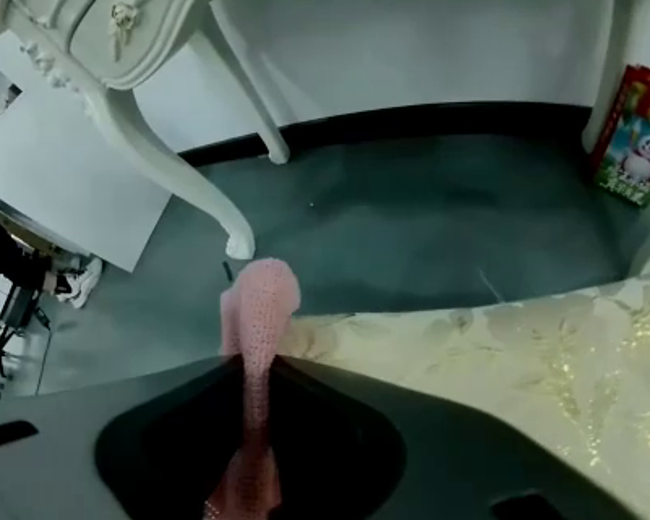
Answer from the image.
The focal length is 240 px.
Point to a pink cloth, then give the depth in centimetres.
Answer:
x=261, y=295, 10.1 cm
